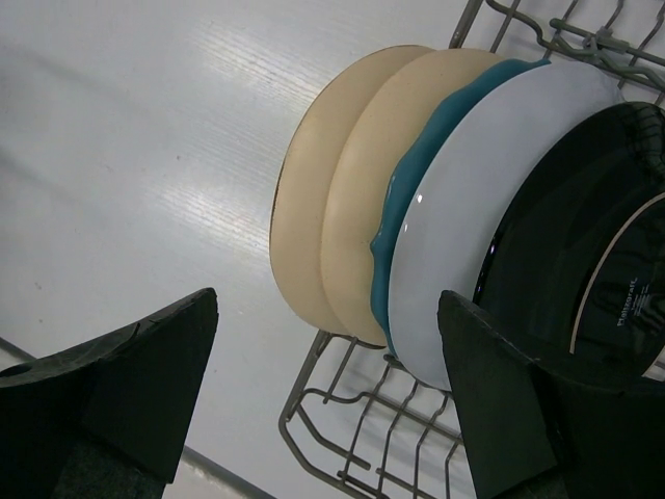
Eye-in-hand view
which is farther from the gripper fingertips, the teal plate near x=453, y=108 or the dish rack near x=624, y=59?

dish rack

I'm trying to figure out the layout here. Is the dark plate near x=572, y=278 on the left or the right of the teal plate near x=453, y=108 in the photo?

right

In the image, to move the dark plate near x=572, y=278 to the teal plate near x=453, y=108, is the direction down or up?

up

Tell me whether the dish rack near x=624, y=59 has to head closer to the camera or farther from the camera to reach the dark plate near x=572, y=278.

closer

